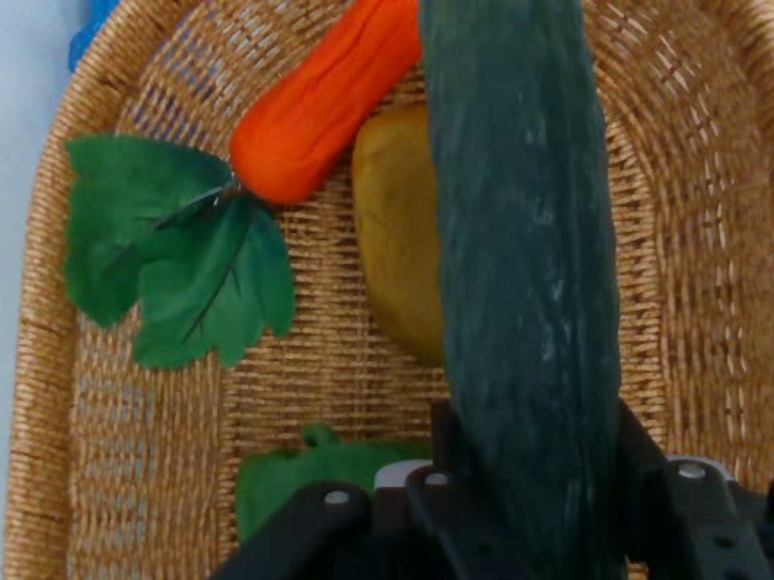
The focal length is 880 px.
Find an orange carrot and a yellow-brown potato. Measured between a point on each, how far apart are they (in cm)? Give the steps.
Orange carrot: pixel (327, 93), depth ≈ 32.4 cm
Yellow-brown potato: pixel (395, 241), depth ≈ 30.4 cm
Difference in the image plane ≈ 6.1 cm
Depth difference = 32.4 - 30.4 = 2.0 cm
Distance = sqrt(difference in the image plane^2 + depth difference^2) = sqrt(6.1^2 + 2.0^2) = 6.4 cm
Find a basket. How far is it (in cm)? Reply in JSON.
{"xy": [66, 481], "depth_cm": 32.0}
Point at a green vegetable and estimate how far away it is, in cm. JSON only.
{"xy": [274, 483], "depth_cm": 28.4}
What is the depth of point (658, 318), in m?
0.309
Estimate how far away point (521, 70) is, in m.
0.153
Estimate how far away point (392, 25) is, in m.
0.311
